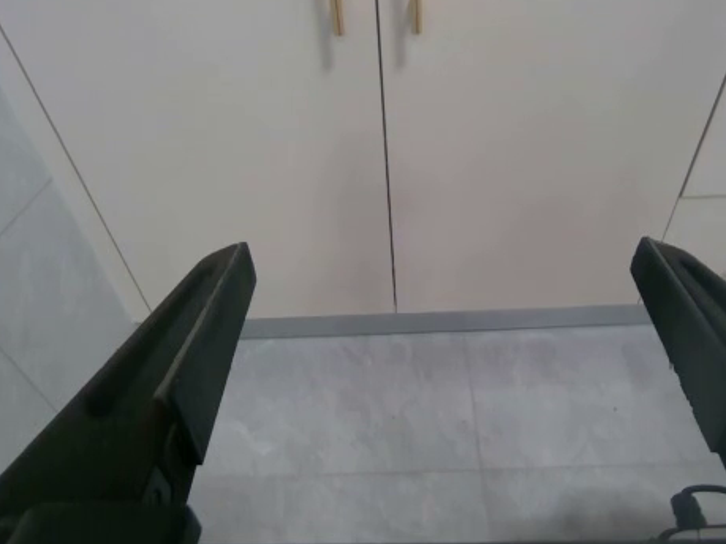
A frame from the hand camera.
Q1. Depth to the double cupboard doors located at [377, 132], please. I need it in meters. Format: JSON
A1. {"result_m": 0.645}

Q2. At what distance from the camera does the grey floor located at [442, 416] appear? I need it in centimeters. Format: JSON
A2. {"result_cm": 85.1}

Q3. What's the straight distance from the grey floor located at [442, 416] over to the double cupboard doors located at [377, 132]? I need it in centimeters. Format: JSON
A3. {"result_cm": 47.7}

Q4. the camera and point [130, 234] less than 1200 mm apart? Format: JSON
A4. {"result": true}

